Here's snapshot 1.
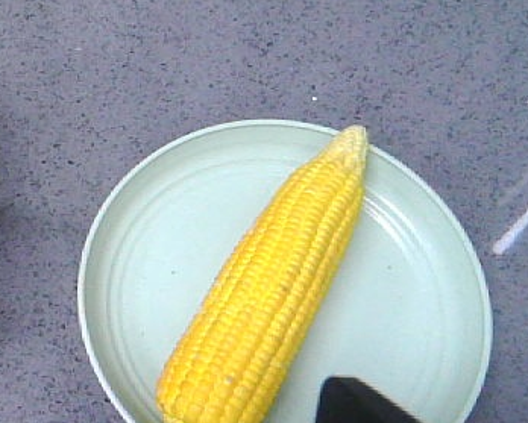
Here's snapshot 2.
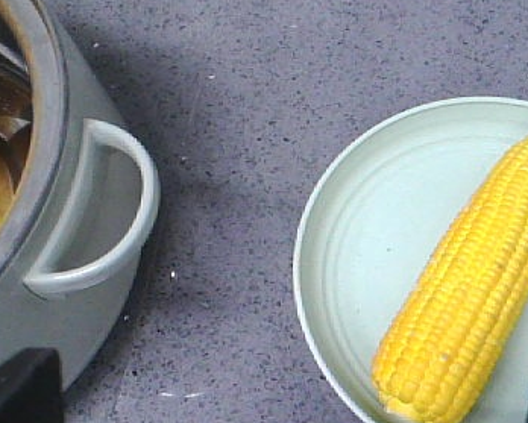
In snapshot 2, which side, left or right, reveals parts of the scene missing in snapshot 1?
left

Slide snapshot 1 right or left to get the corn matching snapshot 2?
right

